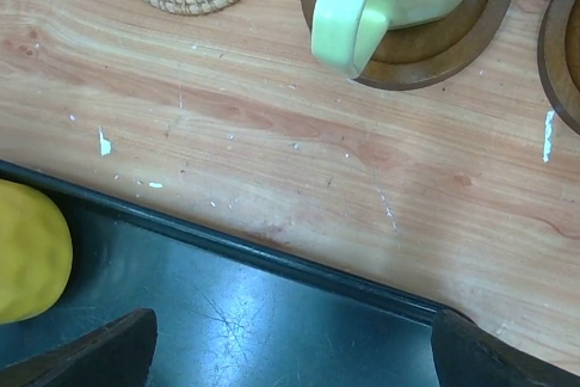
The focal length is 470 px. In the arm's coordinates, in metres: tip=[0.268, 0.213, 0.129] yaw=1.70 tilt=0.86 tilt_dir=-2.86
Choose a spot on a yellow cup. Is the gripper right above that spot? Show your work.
Yellow cup: pixel (0, 234)
Spot straight below the gripper: (334, 293)
Gap right in the picture ≈ -0.163 m
Gap up in the picture ≈ 0.031 m
Picture right, in the arm's axes = (cos(yaw), sin(yaw)) = (cos(1.70), sin(1.70)) = (-0.129, 0.992)
Picture up, in the arm's axes = (-sin(yaw), cos(yaw)) = (-0.992, -0.129)
Move = gap right × picture right + gap up × picture up = -0.163 × (-0.129, 0.992) + 0.031 × (-0.992, -0.129) = (-0.010, -0.166) m
Target = tip + move = (0.268, 0.213) + (-0.010, -0.166) = (0.258, 0.047) m
Length of the move = √((-0.010)² + (-0.166)²) = 0.166 m
Lined up (within 0.02 m)? 0.166 ≥ 0.02, so no
